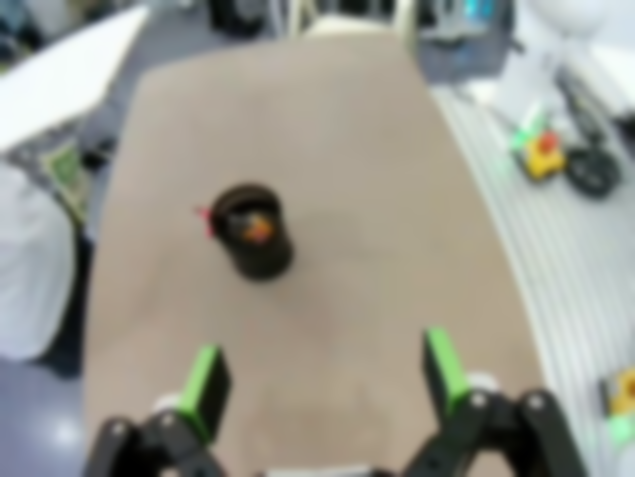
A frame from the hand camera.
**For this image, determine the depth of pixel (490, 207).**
64.0 cm

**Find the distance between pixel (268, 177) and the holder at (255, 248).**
18.9 cm

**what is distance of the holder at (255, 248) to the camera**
37.8 cm

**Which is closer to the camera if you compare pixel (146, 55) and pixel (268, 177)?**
pixel (268, 177)

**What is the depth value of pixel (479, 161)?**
69.2 cm

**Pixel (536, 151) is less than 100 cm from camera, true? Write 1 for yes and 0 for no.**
1

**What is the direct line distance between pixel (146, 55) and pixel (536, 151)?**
298.3 cm

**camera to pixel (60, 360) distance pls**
52.9 cm

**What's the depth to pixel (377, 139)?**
55.7 cm

